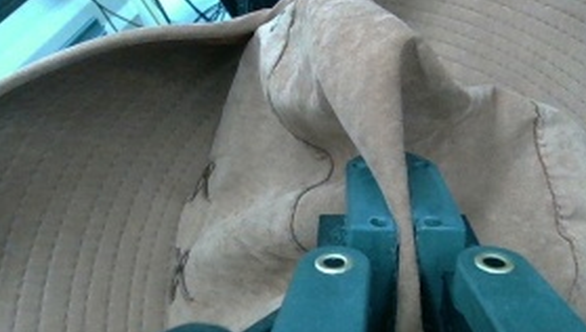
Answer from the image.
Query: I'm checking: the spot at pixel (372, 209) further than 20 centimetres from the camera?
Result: Nope.
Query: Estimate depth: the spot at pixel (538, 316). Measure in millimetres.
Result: 57 millimetres.
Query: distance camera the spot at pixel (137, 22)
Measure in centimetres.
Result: 159.1 centimetres.
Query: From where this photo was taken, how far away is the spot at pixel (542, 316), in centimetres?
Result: 5.7 centimetres.
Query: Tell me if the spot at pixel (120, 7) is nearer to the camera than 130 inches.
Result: Yep.
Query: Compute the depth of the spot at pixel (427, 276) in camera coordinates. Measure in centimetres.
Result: 8.1 centimetres.
